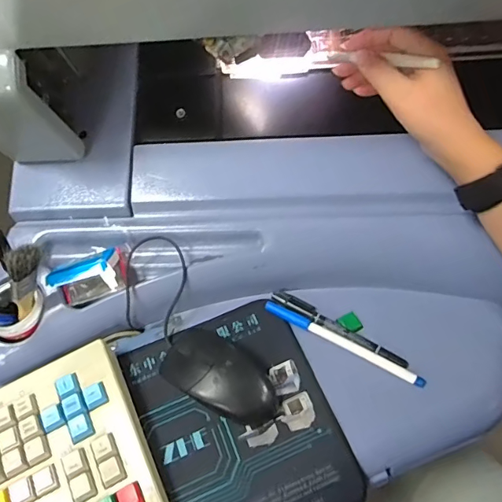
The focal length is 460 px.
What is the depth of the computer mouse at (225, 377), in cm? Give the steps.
Opposite edges: (167, 348), (278, 408)
True span parallel to the image plane ≈ 11.4 cm
Span in pixels = √((278 - 167)² + (408 - 348)²) = 126 px
Distance from the camera = focal length · true span / span in pixels = 460 · 11.4 / 126 = 41.6 cm
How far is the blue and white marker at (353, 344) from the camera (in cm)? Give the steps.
Opposite edges: (267, 301), (426, 382)
True span parallel to the image plane ≈ 16.8 cm
Span in pixels = √((426 - 267)² + (382 - 301)²) = 178 px
Distance from the camera = focal length · true span / span in pixels = 460 · 16.8 / 178 = 43.4 cm
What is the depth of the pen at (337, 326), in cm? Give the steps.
Opposite edges: (273, 293), (407, 361)
True span parallel to the image plane ≈ 14.6 cm
Span in pixels = √((407 - 273)² + (361 - 293)²) = 150 px
Distance from the camera = focal length · true span / span in pixels = 460 · 14.6 / 150 = 44.8 cm
